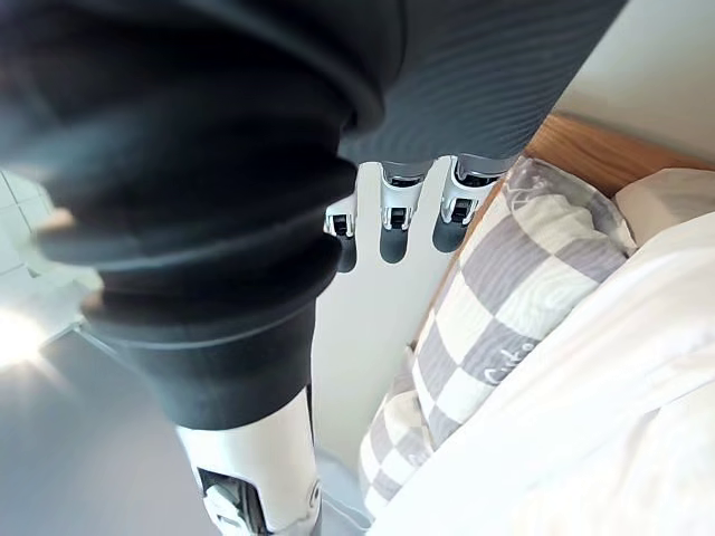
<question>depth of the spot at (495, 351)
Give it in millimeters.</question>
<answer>About 606 mm</answer>
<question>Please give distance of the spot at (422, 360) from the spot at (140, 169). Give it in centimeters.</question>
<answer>About 84 cm</answer>
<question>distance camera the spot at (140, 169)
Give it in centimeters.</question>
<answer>About 5 cm</answer>
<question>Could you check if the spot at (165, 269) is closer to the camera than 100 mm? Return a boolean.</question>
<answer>True</answer>
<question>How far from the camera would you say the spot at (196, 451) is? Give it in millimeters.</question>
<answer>About 71 mm</answer>
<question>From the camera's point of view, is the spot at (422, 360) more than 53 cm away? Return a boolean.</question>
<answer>True</answer>
